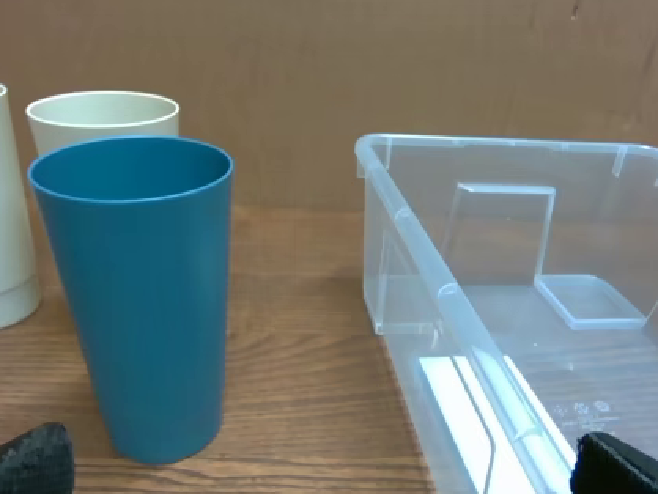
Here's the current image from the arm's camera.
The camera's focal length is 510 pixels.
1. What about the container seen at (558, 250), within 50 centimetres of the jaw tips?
Yep
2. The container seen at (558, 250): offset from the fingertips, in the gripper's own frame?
Right: 20.6 centimetres, then down: 11.4 centimetres, then forward: 34.6 centimetres
